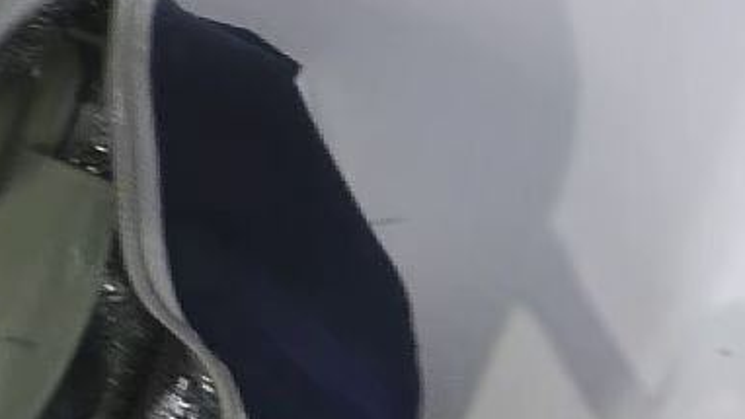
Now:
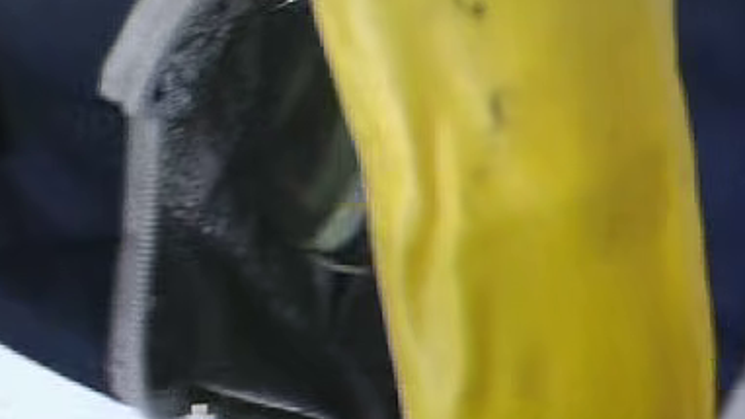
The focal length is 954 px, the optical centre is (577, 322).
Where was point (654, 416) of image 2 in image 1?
out of view
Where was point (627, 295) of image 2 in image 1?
out of view
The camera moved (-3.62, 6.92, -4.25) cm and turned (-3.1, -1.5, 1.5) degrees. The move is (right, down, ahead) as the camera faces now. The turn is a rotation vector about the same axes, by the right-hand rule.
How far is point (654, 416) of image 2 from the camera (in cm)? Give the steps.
Same point in image 1: out of view, so can't triangulate
Estimated depth ≈ 8.6 cm
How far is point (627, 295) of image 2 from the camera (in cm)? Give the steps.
Same point in image 1: out of view, so can't triangulate
Estimated depth ≈ 8.4 cm
